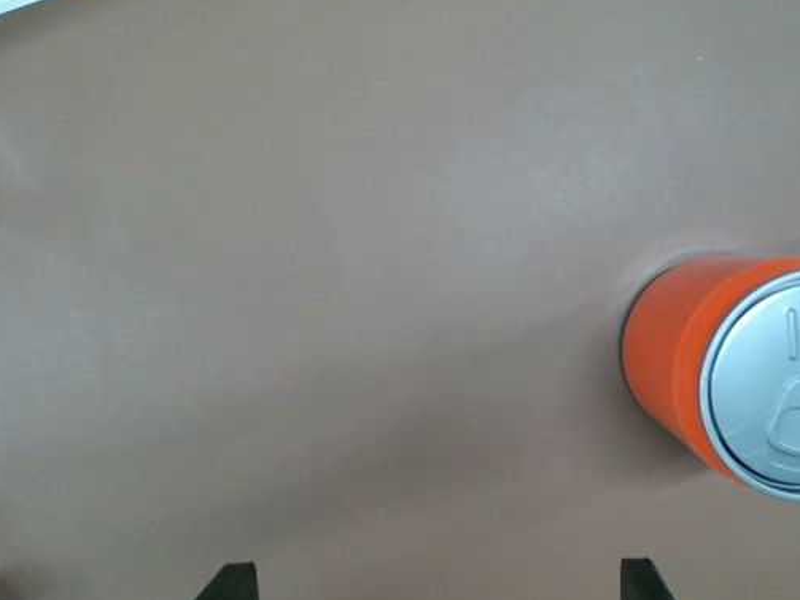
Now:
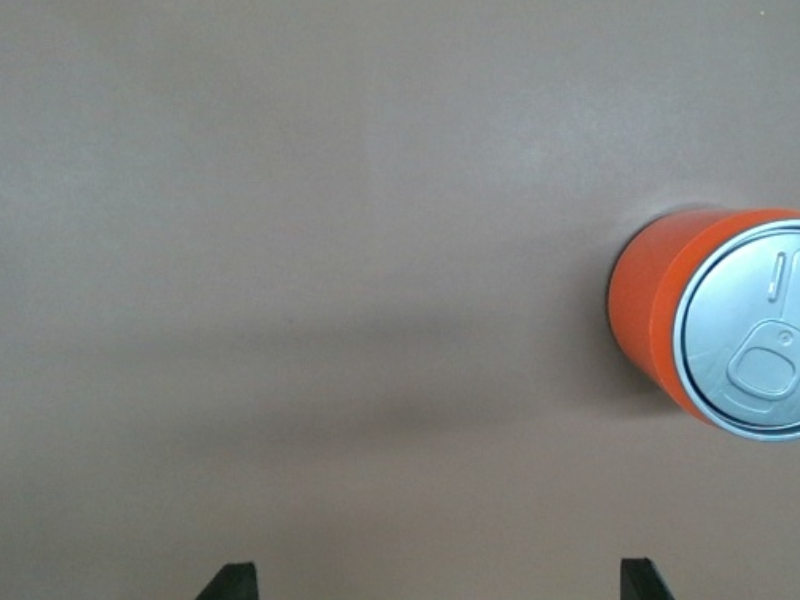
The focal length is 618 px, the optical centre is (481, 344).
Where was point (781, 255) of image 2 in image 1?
[791, 311]
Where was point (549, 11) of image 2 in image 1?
[493, 111]
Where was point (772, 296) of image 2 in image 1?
[792, 354]
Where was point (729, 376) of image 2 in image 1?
[771, 443]
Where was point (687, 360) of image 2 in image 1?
[723, 437]
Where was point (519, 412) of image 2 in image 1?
[564, 503]
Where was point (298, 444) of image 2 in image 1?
[351, 588]
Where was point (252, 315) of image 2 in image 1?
[276, 473]
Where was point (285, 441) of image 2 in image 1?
[338, 588]
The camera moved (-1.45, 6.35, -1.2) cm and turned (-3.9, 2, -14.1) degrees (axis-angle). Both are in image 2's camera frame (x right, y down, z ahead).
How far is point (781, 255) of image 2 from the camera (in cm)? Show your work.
Match in image 1: (791, 311)
Lens distortion: small
Without the rotation = (791, 311) rotated by (3.9, -2, 14.1) degrees = (769, 343)
Disparity in y = 343 - 255 = 88 px
Pixels from centre = 343 - 344 = -1 px
Depth = (focal length * move down - pixels from centre * move ahead) / disparity = (618 * 6.35 - (-1) * (-1.2)) / 88 = (3924.3 - 1.2) / 88 = 3923.1 / 88 = 44.6 cm
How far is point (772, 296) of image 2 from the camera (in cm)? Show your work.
Match in image 1: (792, 354)
Lens distortion: small
Without the rotation = (792, 354) rotated by (3.9, -2, 14.1) degrees = (758, 384)
Disparity in y = 384 - 296 = 88 px
Pixels from centre = 384 - 344 = 40 px
Depth = (focal length * move down - pixels from centre * move ahead) / disparity = (618 * 6.35 - 40 * (-1.2)) / 88 = (3924.3 - (-48)) / 88 = 3972.3 / 88 = 45.1 cm
